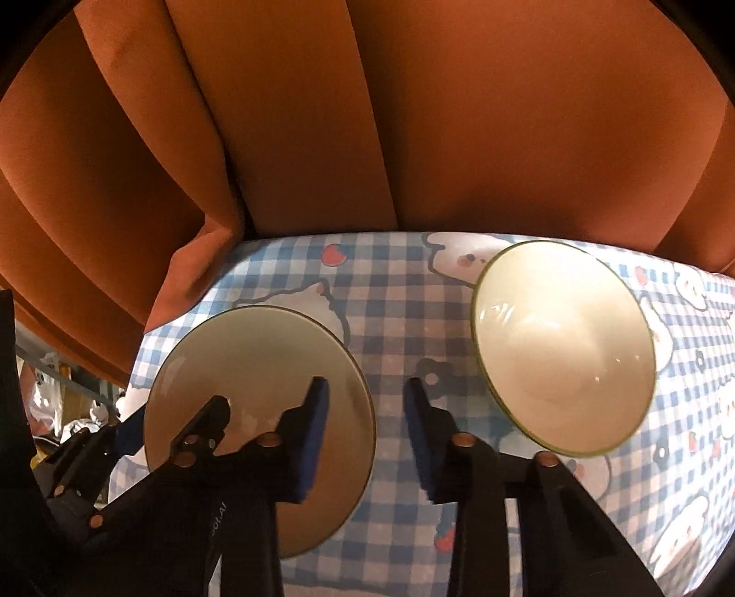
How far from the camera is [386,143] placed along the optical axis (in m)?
0.172

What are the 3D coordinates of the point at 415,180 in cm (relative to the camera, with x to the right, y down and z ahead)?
(3.9, -10.6, 20.2)

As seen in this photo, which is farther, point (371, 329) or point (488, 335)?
point (371, 329)

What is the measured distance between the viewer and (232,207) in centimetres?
18.5

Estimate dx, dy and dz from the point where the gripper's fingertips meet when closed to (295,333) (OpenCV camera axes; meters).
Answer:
(-0.035, -0.027, 0.007)

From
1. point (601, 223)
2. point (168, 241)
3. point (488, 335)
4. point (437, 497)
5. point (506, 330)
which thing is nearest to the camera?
point (437, 497)

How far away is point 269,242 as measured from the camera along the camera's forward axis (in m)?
0.262

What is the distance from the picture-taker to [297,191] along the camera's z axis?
8.08 inches

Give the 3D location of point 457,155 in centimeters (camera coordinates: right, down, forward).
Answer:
(6.8, -11.7, 17.6)

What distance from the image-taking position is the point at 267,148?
0.521 ft

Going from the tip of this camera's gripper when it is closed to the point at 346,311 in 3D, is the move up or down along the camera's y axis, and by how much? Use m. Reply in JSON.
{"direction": "up", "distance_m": 0.039}

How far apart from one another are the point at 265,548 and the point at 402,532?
0.427 feet

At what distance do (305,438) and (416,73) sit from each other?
0.193m

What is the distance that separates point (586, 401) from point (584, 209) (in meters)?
0.178

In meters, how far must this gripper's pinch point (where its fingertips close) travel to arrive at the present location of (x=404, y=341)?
0.076

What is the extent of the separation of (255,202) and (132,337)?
30.8cm

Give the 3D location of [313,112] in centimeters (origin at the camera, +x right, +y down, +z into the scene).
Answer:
(-3.2, -12.4, 13.9)

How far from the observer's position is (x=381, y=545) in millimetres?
130

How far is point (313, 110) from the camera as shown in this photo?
0.138 metres

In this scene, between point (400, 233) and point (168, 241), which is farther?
point (168, 241)

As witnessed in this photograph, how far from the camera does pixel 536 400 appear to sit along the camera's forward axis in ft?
0.475

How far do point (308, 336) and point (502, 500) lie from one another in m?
0.107

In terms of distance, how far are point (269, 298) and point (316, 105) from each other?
0.157 meters

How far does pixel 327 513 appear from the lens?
92 millimetres

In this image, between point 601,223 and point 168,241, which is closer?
point 601,223

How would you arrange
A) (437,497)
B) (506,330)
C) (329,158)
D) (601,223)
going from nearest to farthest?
(437,497) → (506,330) → (329,158) → (601,223)

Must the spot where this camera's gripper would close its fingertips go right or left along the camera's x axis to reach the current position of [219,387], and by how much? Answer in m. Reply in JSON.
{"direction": "left", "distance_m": 0.085}
